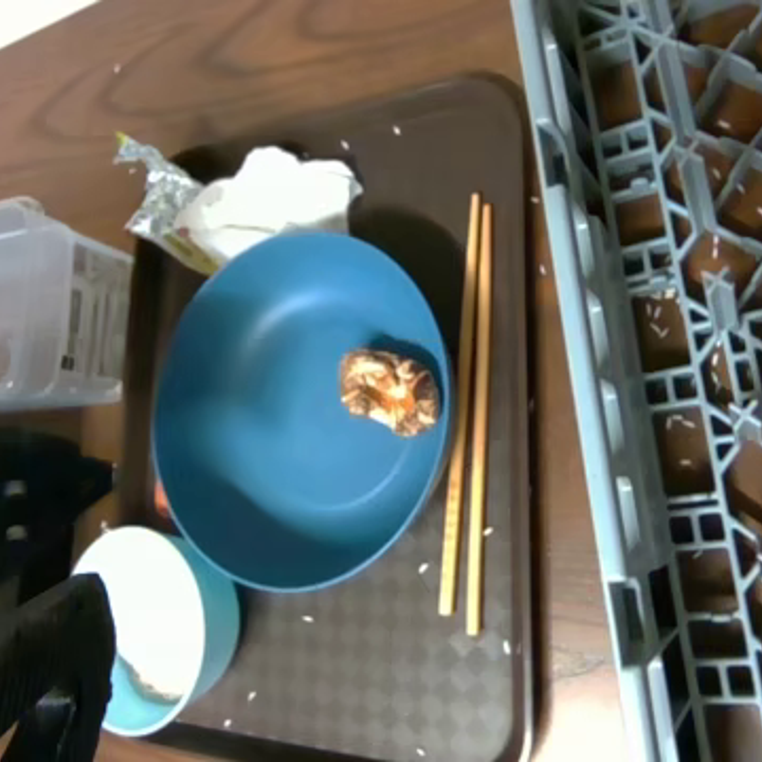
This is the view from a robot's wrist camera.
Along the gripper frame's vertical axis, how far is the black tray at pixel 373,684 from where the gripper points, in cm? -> 24.8 down
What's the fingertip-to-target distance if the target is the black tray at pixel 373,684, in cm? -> 32.7
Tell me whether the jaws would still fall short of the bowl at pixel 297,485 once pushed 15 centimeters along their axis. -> Yep.
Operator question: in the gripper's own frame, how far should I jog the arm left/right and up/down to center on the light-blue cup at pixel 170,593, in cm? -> 17.0 left, then 22.3 down
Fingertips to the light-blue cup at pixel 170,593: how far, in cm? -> 37.8
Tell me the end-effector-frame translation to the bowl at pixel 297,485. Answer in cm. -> 9.4 left, then 16.8 down, then 28.9 forward
